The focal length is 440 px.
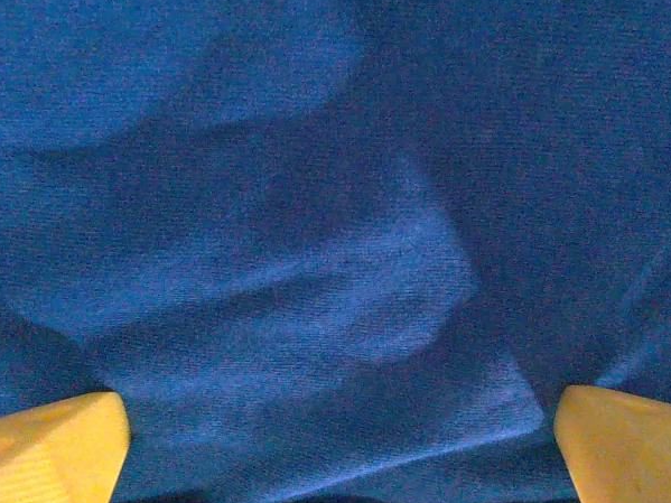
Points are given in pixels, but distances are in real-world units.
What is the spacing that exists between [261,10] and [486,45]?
0.037m

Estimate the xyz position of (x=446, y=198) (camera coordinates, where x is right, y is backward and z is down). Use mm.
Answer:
(20, -79, -10)

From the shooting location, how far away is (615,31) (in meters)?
0.070

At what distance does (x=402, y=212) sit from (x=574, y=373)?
5.1 centimetres

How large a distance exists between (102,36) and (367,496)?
108mm

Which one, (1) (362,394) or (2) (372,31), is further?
(1) (362,394)

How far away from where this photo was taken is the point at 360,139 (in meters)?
0.077

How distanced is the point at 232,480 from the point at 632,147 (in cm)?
10.6

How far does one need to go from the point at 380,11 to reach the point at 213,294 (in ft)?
0.189

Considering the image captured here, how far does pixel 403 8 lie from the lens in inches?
2.73

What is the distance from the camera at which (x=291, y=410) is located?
3.68 inches

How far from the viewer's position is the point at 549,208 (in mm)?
80

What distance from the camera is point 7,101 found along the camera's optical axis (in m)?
0.075

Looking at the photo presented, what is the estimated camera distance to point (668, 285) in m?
0.083

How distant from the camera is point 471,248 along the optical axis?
0.267 feet

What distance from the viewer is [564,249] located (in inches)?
3.24

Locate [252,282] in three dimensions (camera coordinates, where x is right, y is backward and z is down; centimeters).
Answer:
(-1.6, -8.3, 0.6)

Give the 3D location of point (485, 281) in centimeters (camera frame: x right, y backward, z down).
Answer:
(2.9, -8.4, 0.6)

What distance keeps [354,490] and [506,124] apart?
0.280 feet

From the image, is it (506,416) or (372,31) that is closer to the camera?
(372,31)

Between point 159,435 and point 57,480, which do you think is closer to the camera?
point 57,480
